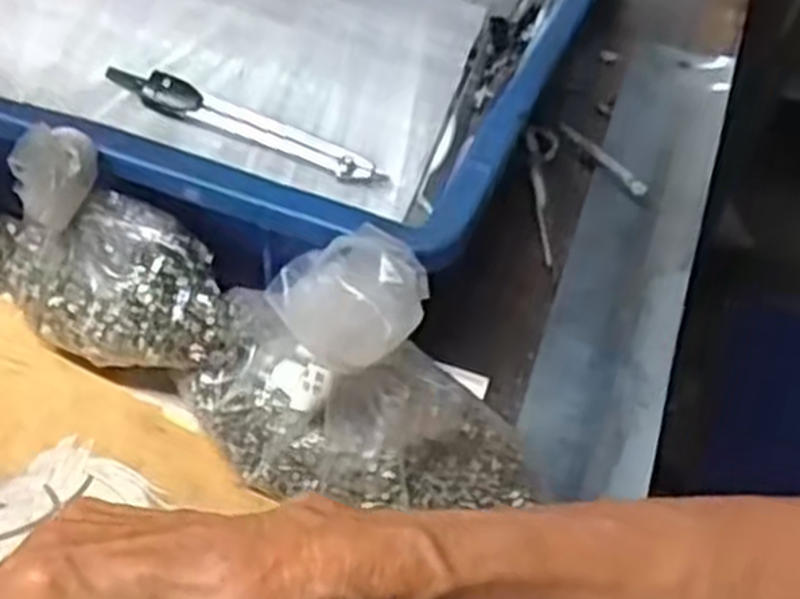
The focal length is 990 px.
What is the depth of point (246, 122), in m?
0.379
